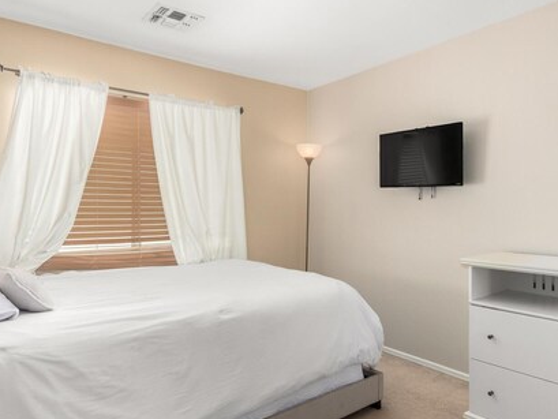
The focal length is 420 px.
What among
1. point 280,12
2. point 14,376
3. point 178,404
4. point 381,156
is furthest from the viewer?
point 381,156

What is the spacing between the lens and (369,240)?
3.73 metres

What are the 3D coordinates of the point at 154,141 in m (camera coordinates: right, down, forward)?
(-1.00, -0.56, 3.46)

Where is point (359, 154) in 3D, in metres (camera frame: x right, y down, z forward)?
(0.76, -0.51, 3.83)

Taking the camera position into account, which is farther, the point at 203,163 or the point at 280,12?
the point at 203,163

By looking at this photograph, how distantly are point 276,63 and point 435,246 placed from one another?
6.79ft

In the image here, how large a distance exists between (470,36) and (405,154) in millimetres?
954

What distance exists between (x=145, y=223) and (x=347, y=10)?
2255mm

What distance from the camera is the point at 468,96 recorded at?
2.93 meters

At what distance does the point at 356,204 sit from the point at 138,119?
2.03 meters

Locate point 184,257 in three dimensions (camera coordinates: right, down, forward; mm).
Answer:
(-779, 402, 3541)

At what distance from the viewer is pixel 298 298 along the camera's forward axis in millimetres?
2277

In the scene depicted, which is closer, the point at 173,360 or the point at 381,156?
the point at 173,360

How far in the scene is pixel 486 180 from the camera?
283 cm

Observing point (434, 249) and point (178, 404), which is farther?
point (434, 249)

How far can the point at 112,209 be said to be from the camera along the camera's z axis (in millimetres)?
3372

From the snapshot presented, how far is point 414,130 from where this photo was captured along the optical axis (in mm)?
3175

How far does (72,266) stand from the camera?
127 inches

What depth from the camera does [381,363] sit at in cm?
333

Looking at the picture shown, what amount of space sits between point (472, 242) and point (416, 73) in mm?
1419

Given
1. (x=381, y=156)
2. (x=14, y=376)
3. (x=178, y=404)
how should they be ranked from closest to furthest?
(x=14, y=376)
(x=178, y=404)
(x=381, y=156)

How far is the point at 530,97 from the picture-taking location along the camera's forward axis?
8.49ft

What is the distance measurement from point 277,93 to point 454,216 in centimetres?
218
